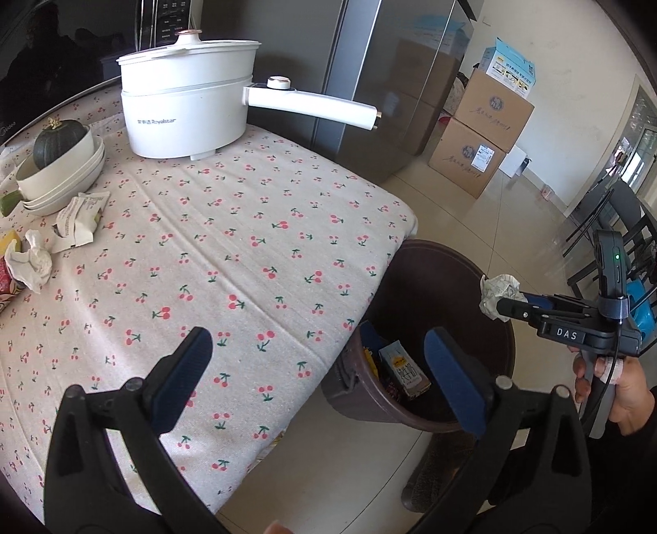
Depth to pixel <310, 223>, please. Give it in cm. That's 28.3 centimetres.
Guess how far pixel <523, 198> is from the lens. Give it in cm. That's 140.8 centimetres.
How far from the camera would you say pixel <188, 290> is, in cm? 20.0 centimetres or so.
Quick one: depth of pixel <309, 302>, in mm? It's about 216 millimetres away.
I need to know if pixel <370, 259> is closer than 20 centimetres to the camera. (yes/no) No.
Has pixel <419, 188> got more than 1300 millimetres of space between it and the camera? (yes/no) No.
